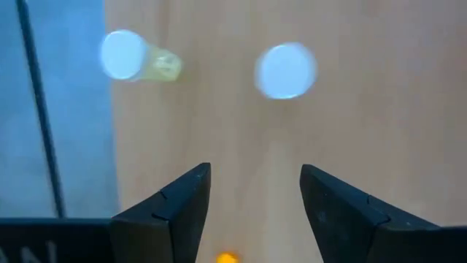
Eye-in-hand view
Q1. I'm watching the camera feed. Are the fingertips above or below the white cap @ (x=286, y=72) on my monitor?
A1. below

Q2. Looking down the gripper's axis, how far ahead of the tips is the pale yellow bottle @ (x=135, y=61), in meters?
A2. 0.040

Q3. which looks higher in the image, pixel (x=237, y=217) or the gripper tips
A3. the gripper tips

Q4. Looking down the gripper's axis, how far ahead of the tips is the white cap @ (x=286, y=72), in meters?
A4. 0.020

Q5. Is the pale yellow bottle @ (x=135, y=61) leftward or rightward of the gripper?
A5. left

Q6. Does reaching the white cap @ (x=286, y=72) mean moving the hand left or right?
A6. right

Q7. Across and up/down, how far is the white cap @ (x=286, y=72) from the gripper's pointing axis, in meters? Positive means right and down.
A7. (0.014, -0.044)

